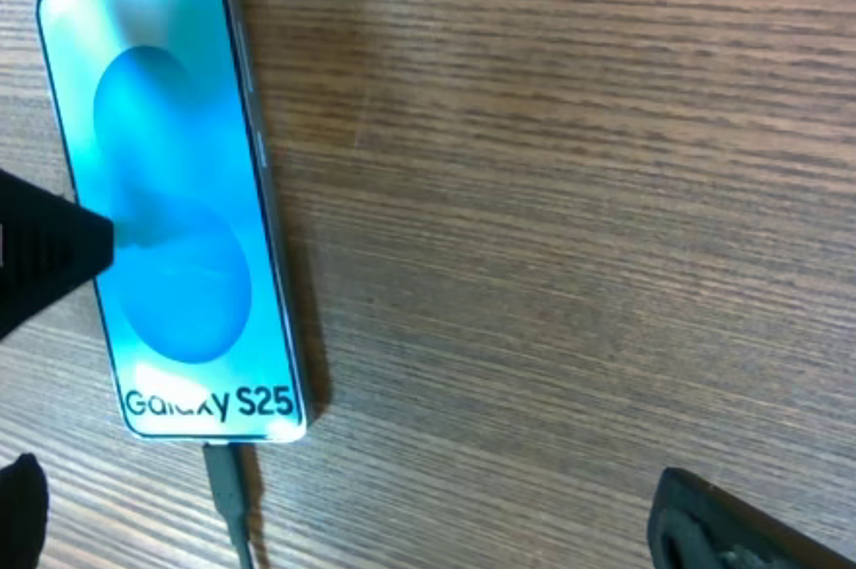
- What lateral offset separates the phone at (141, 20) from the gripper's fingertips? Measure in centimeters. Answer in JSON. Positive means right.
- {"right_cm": -6.0}
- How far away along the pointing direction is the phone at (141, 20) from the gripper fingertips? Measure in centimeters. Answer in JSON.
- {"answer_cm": 11.9}
